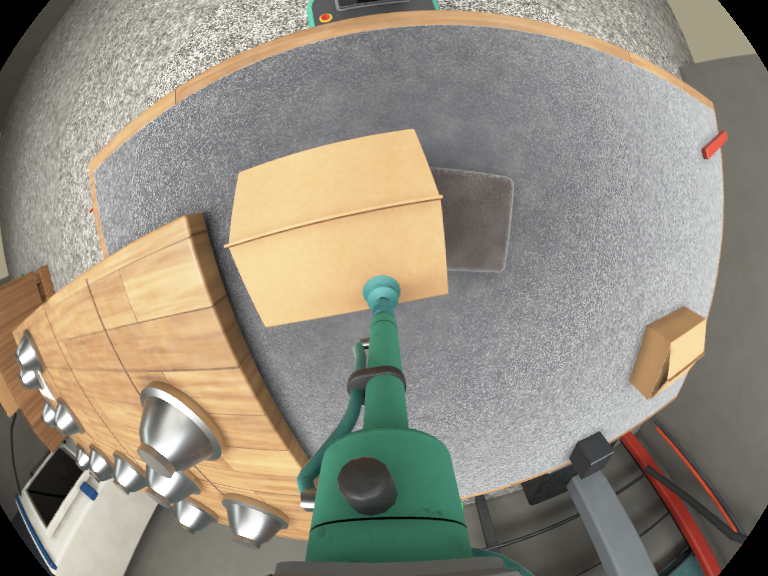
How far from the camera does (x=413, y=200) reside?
185 millimetres

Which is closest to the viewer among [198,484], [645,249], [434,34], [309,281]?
[309,281]

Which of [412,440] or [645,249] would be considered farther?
[645,249]

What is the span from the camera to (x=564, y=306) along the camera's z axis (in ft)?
1.596

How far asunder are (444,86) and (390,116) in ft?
0.365

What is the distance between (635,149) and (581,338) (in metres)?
0.486

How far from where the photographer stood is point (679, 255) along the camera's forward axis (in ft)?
1.448

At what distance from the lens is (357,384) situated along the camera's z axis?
0.116 metres

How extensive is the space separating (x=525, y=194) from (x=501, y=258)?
0.130 metres

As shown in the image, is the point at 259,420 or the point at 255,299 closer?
the point at 255,299

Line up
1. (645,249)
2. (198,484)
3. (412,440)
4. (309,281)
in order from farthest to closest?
(198,484) > (645,249) > (309,281) > (412,440)

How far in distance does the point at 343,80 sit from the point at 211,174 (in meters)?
0.290

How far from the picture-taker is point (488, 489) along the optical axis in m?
0.739

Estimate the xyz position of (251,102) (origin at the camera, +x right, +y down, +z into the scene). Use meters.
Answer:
(-0.235, -0.329, 0.350)

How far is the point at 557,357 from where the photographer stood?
20.94 inches

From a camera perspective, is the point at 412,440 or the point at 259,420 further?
the point at 259,420

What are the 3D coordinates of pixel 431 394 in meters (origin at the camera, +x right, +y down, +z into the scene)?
(0.106, 0.237, 0.554)

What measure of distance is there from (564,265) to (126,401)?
128.5 cm

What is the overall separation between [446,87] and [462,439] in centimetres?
79.9

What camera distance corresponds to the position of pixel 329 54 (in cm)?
32.5

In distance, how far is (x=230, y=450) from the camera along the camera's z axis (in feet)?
1.800

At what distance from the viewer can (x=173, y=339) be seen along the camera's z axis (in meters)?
0.429

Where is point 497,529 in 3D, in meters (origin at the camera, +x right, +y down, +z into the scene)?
(1.106, 2.353, 1.654)
